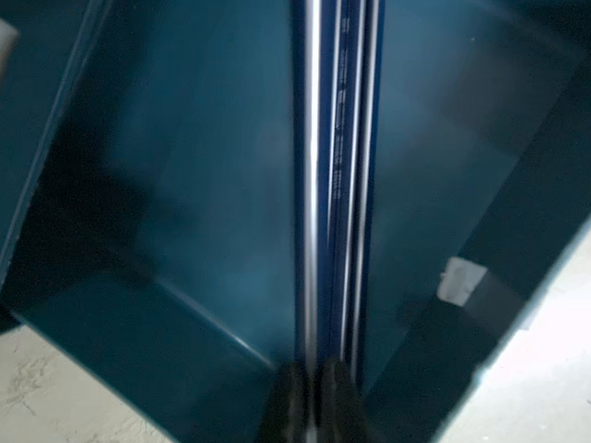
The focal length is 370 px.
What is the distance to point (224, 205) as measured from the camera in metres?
0.191

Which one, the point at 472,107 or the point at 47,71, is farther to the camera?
the point at 472,107

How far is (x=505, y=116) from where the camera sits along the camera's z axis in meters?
0.142

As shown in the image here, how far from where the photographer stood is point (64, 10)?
0.092 m

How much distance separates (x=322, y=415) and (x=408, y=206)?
0.324 feet

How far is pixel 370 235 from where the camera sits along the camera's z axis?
0.158 metres

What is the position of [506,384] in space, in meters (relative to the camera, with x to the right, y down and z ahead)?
(0.124, 0.088, 0.222)

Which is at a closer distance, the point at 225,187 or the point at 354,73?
the point at 354,73

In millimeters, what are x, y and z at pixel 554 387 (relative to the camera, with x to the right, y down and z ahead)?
(147, 87, 214)

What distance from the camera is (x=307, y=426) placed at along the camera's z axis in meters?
0.082

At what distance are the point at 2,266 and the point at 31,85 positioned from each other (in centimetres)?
5.7

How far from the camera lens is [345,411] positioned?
0.081 metres

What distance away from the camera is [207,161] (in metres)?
0.184

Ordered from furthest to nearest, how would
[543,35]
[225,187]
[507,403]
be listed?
[507,403], [225,187], [543,35]

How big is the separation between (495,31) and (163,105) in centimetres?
15.2

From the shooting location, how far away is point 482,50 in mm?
142

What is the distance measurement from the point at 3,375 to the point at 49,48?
351 mm

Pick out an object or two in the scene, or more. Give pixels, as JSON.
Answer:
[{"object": "dark pencil", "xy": [316, 77]}]
